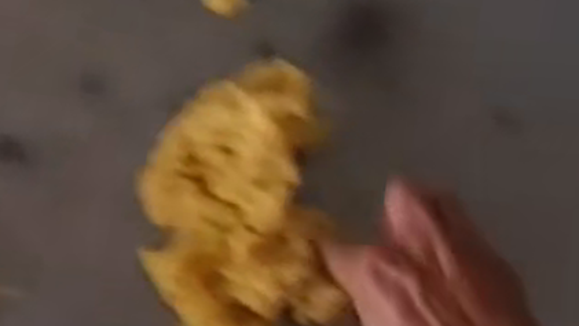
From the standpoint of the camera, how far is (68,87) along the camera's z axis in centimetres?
59.9

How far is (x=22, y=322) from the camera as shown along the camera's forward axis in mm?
544

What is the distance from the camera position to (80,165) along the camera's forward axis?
578mm

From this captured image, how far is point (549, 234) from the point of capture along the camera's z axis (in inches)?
22.77

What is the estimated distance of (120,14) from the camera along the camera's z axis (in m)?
0.610

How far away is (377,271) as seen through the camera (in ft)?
1.472

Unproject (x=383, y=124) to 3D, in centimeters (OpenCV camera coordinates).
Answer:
(5.0, -2.1, 57.4)

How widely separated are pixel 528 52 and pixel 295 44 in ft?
0.441

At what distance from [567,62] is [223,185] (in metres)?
0.206

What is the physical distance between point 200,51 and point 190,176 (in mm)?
83

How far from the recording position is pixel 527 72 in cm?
60.5

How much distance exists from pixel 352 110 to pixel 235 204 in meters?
0.083

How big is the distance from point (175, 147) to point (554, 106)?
210 mm

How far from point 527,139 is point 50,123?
263 mm

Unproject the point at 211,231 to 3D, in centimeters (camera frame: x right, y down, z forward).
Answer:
(-3.8, 3.4, 53.5)

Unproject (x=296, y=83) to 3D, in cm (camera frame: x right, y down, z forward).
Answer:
(0.4, -4.2, 56.0)

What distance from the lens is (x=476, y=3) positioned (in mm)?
626

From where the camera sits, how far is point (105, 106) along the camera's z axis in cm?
59.3
